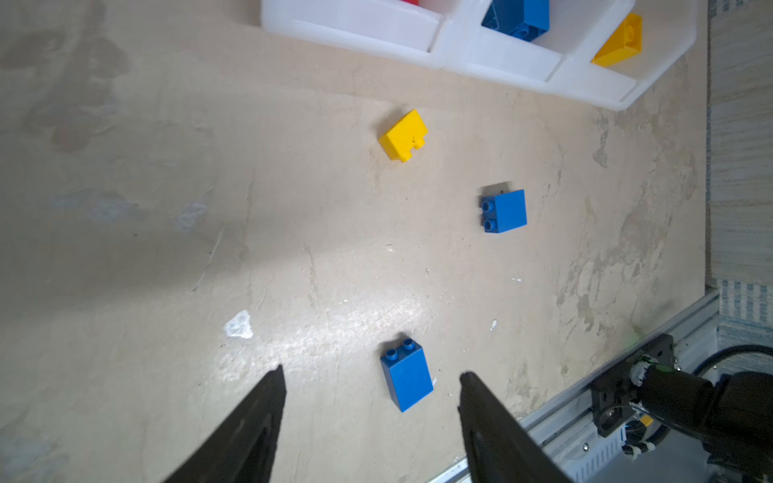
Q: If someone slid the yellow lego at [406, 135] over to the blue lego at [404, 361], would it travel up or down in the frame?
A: down
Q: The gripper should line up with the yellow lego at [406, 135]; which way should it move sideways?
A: right
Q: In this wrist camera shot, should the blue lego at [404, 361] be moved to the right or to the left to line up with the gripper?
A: left
